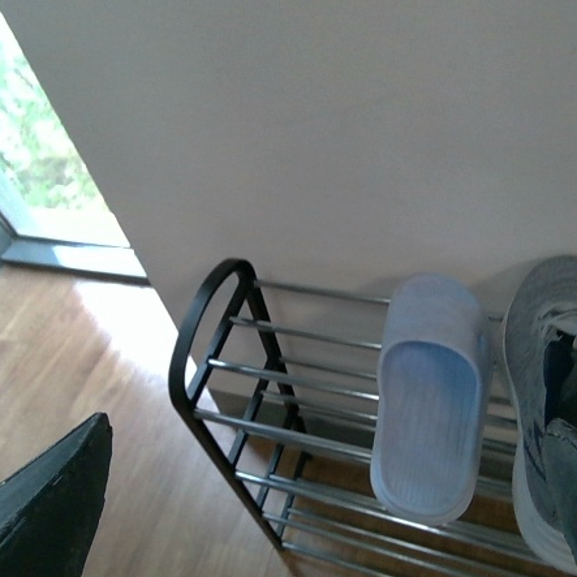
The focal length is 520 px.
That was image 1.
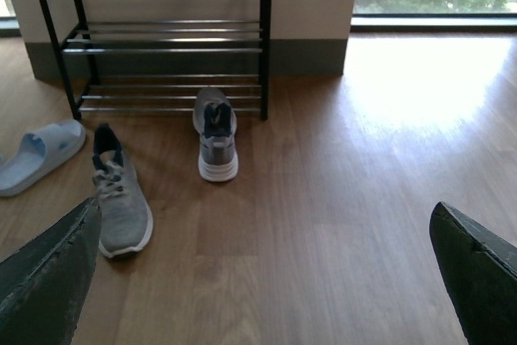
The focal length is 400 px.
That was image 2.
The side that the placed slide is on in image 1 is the right.
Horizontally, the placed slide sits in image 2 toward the left.
